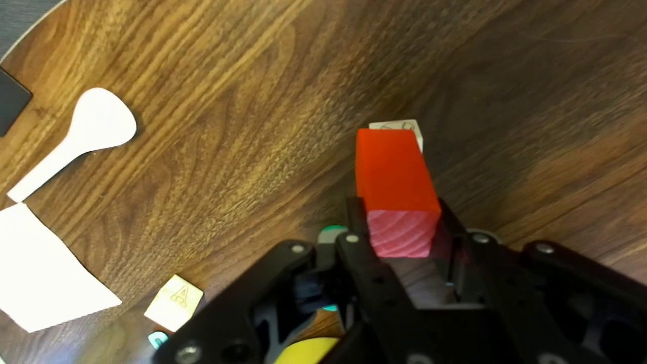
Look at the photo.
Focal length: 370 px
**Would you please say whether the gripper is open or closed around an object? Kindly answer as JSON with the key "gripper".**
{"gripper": "closed"}

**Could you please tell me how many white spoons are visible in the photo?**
There is one white spoon.

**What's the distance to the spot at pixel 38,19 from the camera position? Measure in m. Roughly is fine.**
The camera depth at the spot at pixel 38,19 is 0.22 metres.

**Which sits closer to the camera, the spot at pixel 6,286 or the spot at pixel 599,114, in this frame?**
Of the two, the spot at pixel 6,286 and the spot at pixel 599,114, the one nearest the camera is the spot at pixel 599,114.

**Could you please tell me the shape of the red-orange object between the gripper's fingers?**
A rectangular block

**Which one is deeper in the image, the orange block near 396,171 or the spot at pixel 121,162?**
Checking the spot at pixel 121,162 against the orange block near 396,171, the farther from the camera turns out to be the spot at pixel 121,162.

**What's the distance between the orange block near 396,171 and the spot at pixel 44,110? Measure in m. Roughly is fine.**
Measured in 3D, the distance from the orange block near 396,171 to the spot at pixel 44,110 is 0.24 metres.

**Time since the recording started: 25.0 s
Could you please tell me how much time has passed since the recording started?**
25.0 s

